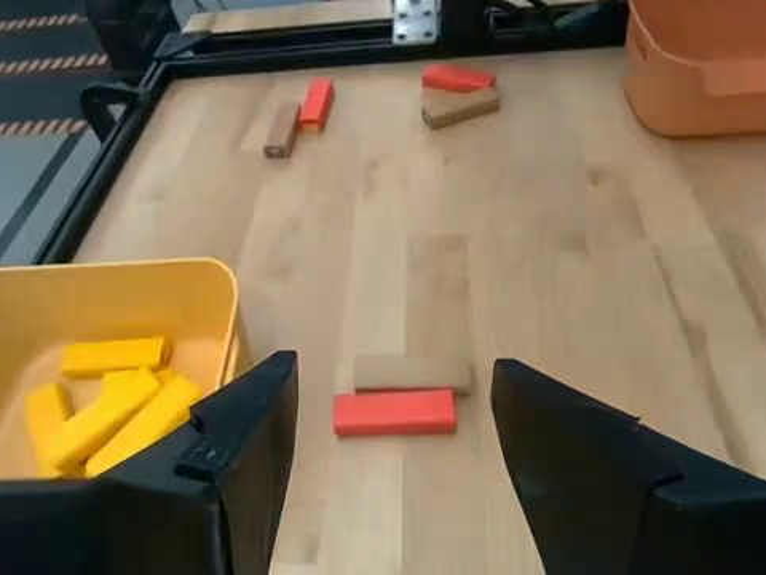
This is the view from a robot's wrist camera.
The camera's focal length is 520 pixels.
Q: left/right distance from the fingertips to the tan block at (410, 372)
Tell me briefly.
A: It comes to 2.3 cm right.
Q: Estimate the straight-line distance from the gripper tips to the red block at (394, 411). Tell me briefly.
A: Approximately 22.0 cm.
Q: Tool tip moves 10 cm along its heading. Still short of the tan block at (410, 372) afterwards? Write 1 for yes and 0 for no.
A: 1
